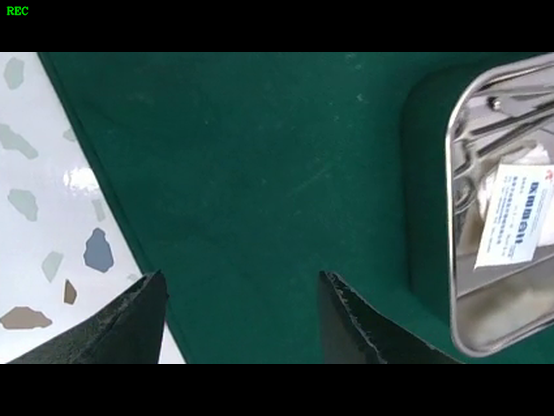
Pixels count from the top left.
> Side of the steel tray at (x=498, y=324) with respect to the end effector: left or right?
Right
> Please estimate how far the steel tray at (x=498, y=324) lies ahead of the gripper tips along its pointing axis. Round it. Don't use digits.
Seven centimetres
